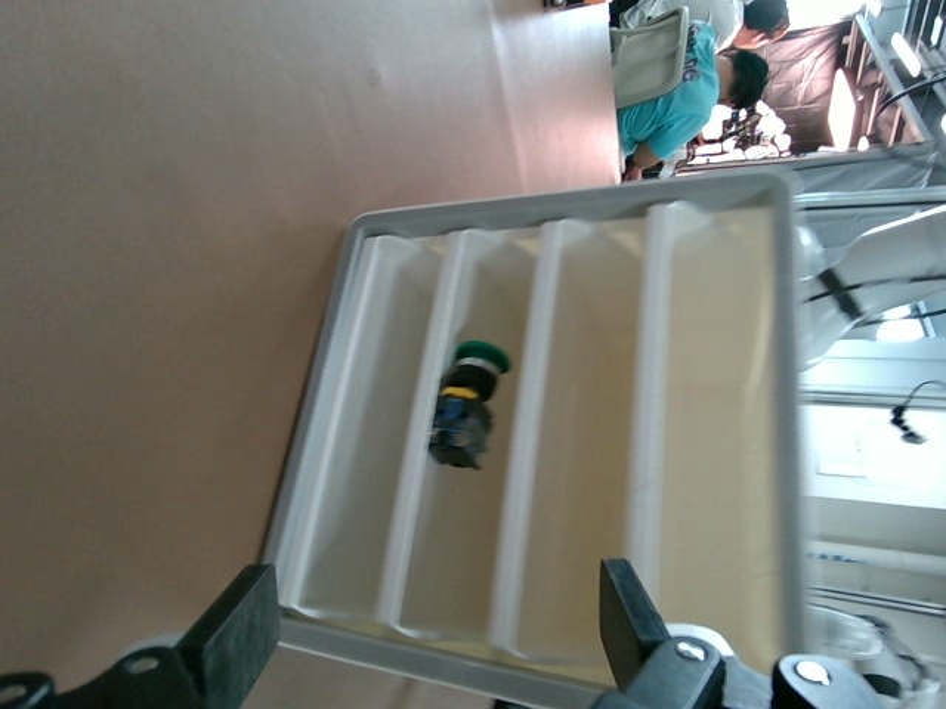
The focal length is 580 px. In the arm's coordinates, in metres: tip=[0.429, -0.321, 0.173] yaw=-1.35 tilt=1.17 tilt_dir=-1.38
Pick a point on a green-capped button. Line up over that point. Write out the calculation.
Green-capped button: at (469, 403)
Where the gripper would land: (49, 498)
Error right in the picture ≈ 0.184 m
Error up in the picture ≈ 0.013 m
Picture right, in the arm's axes = (cos(yaw), sin(yaw)) = (cos(-1.35), sin(-1.35)) = (0.219, -0.976)
Picture up, in the arm's axes = (-sin(yaw), cos(yaw)) = (0.976, 0.219)
Move = error right × picture right + error up × picture up = 0.184 × (0.219, -0.976) + 0.013 × (0.976, 0.219) = (0.053, -0.177) m
Goal = tip + move = (0.429, -0.321) + (0.053, -0.177) = (0.482, -0.498) m
Length of the move = √(0.053² + (-0.177)²) = 0.185 m
Lined up already (within 0.02 m)? 0.185 ≥ 0.02, so no
